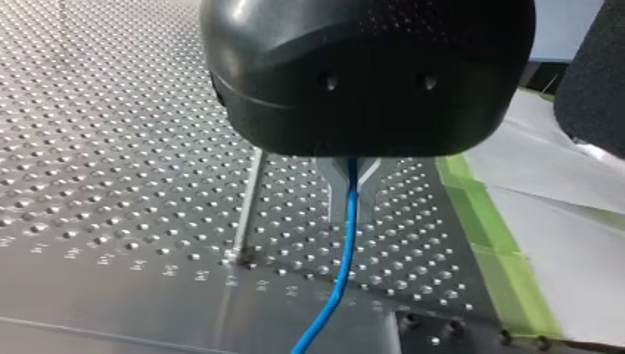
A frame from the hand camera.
- pixel column 120, row 129 vs pixel column 297, row 276 farther: Pixel column 120, row 129.
- pixel column 14, row 86 depth beyond pixel column 165, row 307: 6.2 inches.
- pixel column 142, row 87 depth: 19.1 inches.
- which farther pixel column 370, row 238 vs pixel column 575, row 73: Pixel column 575, row 73.
